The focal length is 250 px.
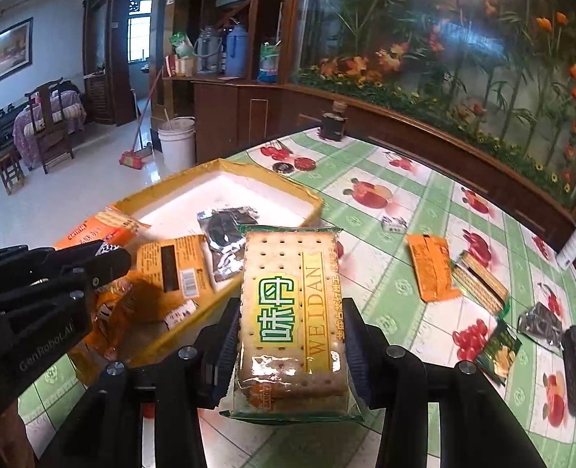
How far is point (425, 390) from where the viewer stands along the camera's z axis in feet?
0.18

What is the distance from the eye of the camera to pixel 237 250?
0.24 m

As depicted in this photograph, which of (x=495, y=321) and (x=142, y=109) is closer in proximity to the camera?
(x=495, y=321)

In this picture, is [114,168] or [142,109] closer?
[114,168]

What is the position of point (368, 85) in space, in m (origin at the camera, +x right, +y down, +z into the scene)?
(0.400, -0.743, 1.071)

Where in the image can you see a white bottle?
(575,238)

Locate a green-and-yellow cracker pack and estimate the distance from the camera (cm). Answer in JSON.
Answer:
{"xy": [289, 309], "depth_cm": 10.7}

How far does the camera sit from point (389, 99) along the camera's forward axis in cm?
105.9

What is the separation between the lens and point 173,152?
171.4 centimetres

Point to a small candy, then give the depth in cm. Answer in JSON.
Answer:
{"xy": [394, 223], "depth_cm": 32.2}

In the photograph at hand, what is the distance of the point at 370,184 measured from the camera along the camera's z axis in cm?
42.4

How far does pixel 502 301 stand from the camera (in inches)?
8.68

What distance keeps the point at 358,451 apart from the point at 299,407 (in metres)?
0.12

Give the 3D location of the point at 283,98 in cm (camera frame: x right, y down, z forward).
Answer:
(-2.4, -77.0, 129.7)

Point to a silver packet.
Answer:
(538,321)

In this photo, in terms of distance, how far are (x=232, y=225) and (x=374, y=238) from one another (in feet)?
0.58

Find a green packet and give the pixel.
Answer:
(497, 350)

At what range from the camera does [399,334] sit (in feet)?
0.69

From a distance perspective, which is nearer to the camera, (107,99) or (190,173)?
(190,173)

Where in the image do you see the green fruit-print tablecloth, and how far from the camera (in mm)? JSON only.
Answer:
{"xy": [386, 284], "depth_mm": 257}

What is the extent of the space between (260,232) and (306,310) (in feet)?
0.16

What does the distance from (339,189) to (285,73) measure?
1.19 metres

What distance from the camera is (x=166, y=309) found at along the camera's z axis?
190 millimetres
